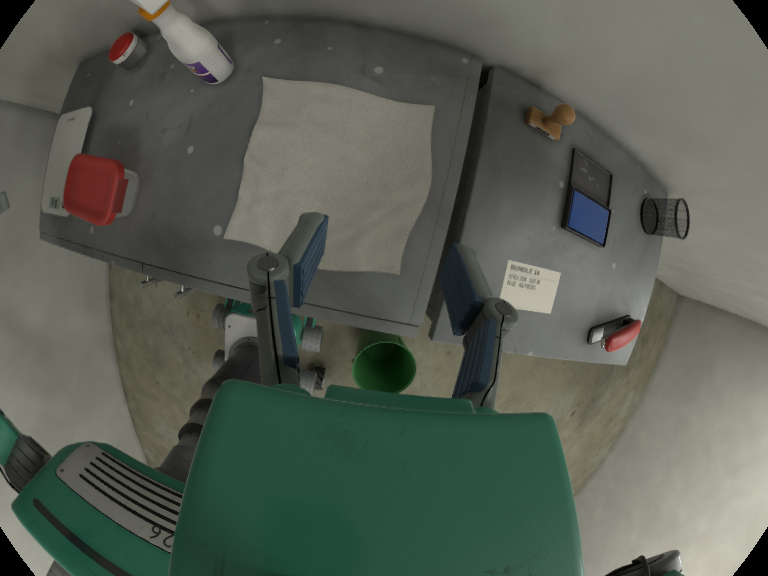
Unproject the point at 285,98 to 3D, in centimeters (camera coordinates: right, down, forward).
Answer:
(-13.1, -25.2, 28.5)

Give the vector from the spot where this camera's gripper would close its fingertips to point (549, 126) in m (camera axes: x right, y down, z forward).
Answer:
(0.245, -0.226, 0.177)

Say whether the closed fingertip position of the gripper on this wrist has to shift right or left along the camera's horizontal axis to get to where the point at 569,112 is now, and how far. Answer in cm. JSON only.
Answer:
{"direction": "right", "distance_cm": 24.6}

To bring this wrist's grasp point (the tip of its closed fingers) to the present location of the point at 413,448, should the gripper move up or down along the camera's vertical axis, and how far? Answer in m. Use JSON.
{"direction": "down", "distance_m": 0.040}

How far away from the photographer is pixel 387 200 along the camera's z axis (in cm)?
33.1

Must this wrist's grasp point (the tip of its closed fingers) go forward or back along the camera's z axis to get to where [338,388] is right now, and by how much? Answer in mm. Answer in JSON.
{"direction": "back", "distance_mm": 76}

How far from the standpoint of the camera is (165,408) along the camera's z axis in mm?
1218

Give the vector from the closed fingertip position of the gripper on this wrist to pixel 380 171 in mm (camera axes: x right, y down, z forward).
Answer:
(-6, -132, 194)

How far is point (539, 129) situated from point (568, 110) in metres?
0.07

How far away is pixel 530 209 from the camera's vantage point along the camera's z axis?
1.153 ft

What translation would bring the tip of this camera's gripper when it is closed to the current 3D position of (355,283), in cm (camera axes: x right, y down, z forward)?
(-3.8, 0.8, 22.5)

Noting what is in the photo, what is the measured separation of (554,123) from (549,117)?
0.01 metres

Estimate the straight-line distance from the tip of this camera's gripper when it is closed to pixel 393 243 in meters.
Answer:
0.22

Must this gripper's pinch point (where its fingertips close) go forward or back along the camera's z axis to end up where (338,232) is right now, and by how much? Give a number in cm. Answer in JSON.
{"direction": "forward", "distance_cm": 20.7}

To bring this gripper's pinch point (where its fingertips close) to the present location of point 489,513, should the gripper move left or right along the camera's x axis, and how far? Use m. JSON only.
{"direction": "right", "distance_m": 0.016}

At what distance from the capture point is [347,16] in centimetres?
25.0

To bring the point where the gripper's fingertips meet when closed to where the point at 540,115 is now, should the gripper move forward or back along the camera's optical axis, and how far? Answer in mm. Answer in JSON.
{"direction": "forward", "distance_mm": 177}

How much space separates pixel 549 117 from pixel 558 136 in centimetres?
3.9

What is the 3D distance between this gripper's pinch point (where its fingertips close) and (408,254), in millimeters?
227

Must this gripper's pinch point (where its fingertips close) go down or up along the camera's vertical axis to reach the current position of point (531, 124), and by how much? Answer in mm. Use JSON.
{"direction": "up", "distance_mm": 229}
